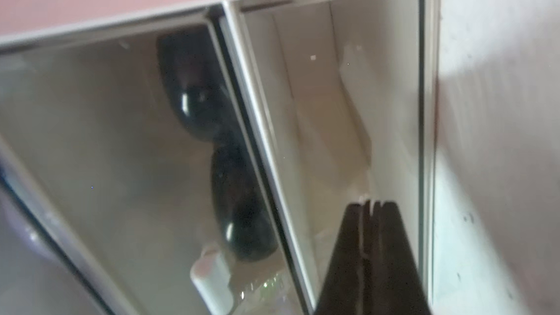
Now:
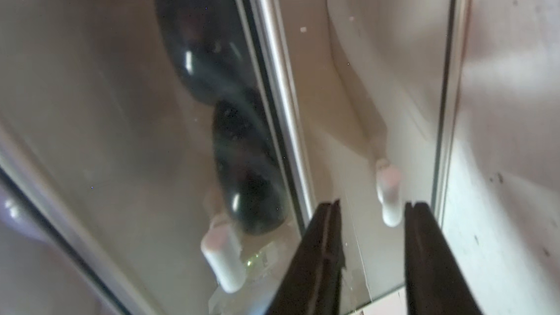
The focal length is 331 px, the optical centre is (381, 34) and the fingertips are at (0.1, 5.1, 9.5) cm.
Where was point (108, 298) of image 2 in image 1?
out of view
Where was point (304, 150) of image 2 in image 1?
[292, 182]
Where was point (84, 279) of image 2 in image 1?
[89, 299]
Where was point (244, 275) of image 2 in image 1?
[231, 301]
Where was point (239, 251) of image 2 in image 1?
[228, 278]
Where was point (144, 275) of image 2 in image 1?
[142, 297]
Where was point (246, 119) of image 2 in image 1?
[235, 157]
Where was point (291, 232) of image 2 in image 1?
[281, 260]
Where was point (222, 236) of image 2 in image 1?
[210, 264]
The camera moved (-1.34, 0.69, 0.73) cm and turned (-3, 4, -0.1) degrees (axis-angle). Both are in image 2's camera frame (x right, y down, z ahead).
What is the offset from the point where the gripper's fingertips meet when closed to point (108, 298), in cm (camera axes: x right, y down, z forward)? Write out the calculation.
Same point in image 1: out of view, so can't triangulate
Estimated depth ≈ 8.2 cm
Right of the camera ≈ -6.8 cm
Down from the camera ≈ 6.1 cm
From the fingertips = (right, down, depth) − fingertips = (-6.8, 6.1, 8.2) − (0.1, 5.1, 9.5) = (-6.9, 1.0, -1.3) cm
Between the fingers? no
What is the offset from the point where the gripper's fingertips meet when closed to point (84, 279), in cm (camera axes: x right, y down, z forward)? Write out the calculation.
Same point in image 1: (89, 299)
Lens distortion: small
Without the rotation = (89, 299) rotated by (3, -4, 0.1) degrees = (58, 287)
Parallax in x = 58 − 84 = -26 px
Pixels from centre = 58 − 381 = -323 px
Depth = (focal length × move right − pixels from centre × move ahead) ÷ parallax = (331 × (-1.34) − (-323) × 0.73) ÷ (-26) = (-443.54 − (-235.79)) ÷ (-26) = -207.75 ÷ (-26) = 8.0 cm
Right of the camera ≈ -7.2 cm
Down from the camera ≈ 5.5 cm
From the fingertips = (right, down, depth) − fingertips = (-7.2, 5.5, 8.0) − (0.1, 5.1, 9.5) = (-7.3, 0.4, -1.5) cm
Between the fingers? no
